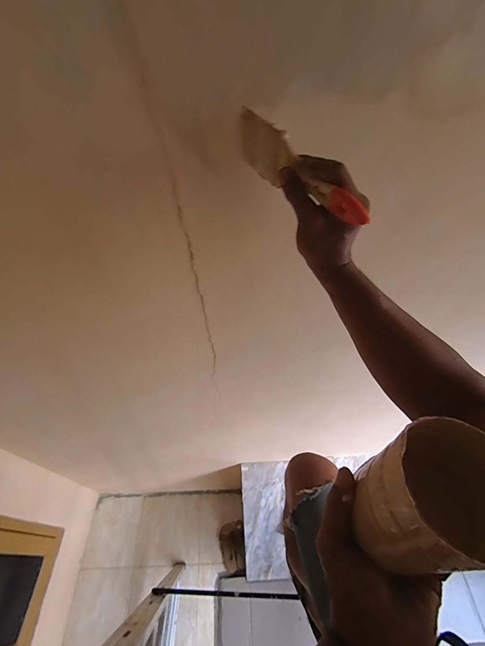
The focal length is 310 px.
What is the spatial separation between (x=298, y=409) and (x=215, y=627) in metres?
1.389

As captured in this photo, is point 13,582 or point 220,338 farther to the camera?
point 13,582

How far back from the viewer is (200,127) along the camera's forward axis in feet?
1.374

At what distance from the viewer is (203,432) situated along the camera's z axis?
1313 millimetres

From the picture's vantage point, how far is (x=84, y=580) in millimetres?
1802

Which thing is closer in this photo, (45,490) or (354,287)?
(354,287)

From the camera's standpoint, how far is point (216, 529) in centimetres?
191.7

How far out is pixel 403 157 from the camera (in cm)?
53.1

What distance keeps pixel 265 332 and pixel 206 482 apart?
1703 mm

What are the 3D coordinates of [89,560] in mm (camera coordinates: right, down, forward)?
(-913, 1421, 1876)

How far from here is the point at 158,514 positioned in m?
1.985

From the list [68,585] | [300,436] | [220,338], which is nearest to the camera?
[220,338]

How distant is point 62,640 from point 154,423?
1.391 m

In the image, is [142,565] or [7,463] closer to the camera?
[7,463]

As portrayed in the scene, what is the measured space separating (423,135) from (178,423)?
3.769ft

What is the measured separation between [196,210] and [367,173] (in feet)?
1.056

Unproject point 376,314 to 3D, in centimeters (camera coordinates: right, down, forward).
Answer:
(16.3, -1.0, 38.1)

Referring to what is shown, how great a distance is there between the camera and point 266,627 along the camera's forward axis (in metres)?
1.647

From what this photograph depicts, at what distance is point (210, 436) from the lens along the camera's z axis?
53.79 inches

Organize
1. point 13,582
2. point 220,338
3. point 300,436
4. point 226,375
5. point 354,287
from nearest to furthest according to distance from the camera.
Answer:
point 354,287, point 220,338, point 226,375, point 300,436, point 13,582

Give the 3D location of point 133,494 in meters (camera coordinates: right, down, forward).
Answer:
(-0.715, 1.125, 2.056)

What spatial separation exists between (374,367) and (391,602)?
230 millimetres

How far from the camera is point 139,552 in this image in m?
1.839
